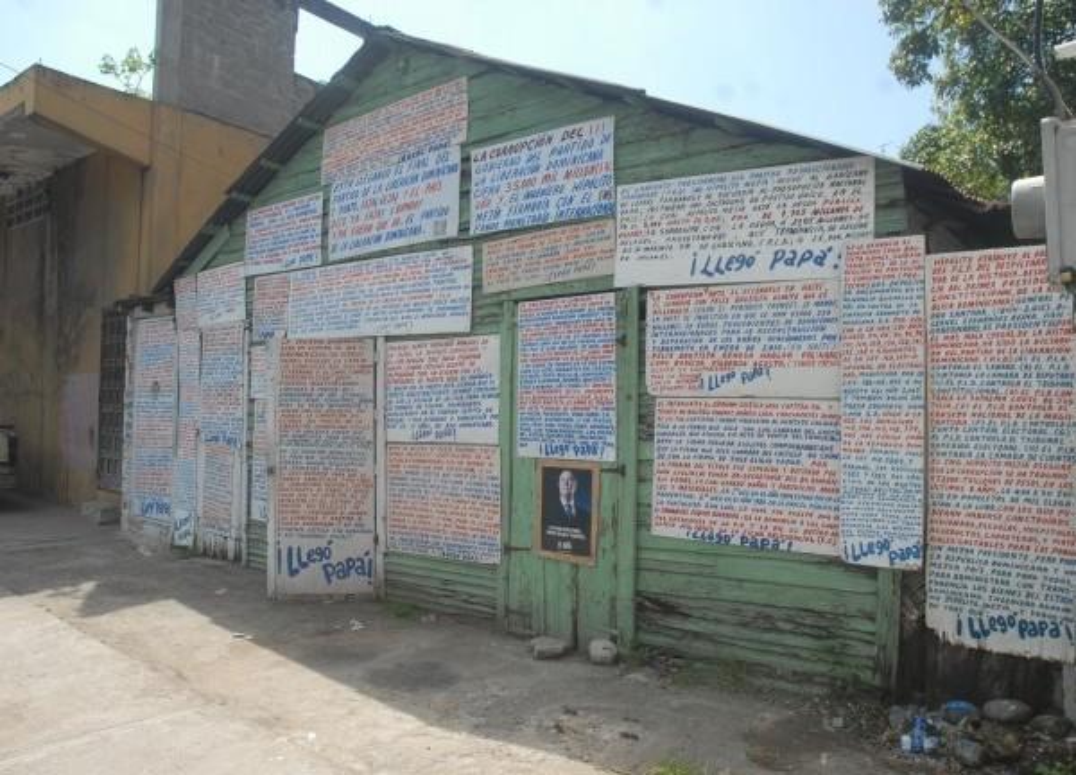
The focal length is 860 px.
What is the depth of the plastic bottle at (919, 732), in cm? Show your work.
Edges: (918, 715), (916, 753)
Real size: about 17.9 cm
Size in the image = sqrt((918 - 916)^2 + (753 - 715)^2) = 38 px
Distance = focal length * real size / size in the image = 860 * 17.9 / 38 = 405.1 cm
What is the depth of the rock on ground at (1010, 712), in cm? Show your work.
Edges: (981, 711), (1032, 711)
Real size: about 23.8 cm
Size in the image = 1032 - 981 = 51 px
Distance = focal length * real size / size in the image = 860 * 23.8 / 51 = 401.3 cm
